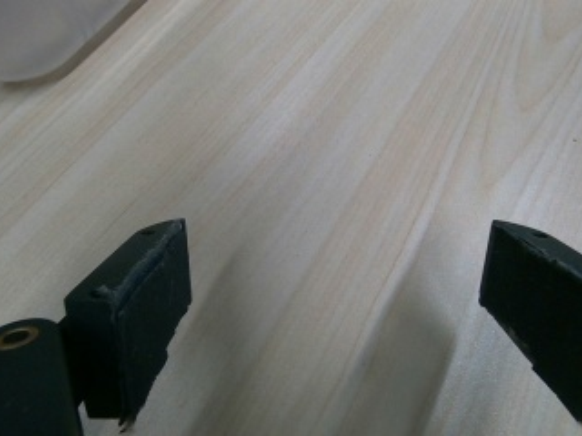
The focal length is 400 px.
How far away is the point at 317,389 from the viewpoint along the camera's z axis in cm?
10.5

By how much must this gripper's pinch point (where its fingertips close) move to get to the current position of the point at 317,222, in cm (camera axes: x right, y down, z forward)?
(-0.4, -0.6, 1.2)

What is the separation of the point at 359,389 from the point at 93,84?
0.14 meters

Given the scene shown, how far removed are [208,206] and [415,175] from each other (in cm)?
7.0

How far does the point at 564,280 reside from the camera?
69mm

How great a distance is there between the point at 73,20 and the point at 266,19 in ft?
0.24

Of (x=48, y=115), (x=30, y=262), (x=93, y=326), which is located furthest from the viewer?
(x=48, y=115)

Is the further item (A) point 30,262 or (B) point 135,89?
(B) point 135,89

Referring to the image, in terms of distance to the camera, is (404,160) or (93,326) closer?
(93,326)

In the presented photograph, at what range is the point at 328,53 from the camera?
0.15m

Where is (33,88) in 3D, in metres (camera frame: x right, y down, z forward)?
(-0.092, -0.046, 0.142)

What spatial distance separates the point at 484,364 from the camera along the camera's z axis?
0.11m

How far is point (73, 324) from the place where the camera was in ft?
0.20

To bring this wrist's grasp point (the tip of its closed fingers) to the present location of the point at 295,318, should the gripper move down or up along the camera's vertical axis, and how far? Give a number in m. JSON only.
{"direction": "down", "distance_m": 0.021}

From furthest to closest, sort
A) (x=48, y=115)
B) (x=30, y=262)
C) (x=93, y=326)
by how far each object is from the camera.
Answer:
(x=48, y=115) > (x=30, y=262) > (x=93, y=326)

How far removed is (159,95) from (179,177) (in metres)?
0.04

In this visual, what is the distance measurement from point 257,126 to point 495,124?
8.7 centimetres

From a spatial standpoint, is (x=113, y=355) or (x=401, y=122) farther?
(x=401, y=122)

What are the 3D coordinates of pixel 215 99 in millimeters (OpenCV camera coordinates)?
(-27, -43, 143)

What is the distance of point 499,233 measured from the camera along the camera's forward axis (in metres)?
0.09

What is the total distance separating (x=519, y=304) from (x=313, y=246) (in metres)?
0.06

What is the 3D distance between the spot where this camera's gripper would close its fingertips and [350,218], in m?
0.02

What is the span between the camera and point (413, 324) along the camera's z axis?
11.3 centimetres

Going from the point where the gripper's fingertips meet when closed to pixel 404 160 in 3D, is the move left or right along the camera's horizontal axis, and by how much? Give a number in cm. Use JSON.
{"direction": "right", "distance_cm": 2.6}

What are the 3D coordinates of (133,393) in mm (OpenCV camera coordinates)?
(-26, 29, 66)

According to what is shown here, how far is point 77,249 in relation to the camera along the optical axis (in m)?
0.12

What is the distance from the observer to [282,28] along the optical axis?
15.9cm
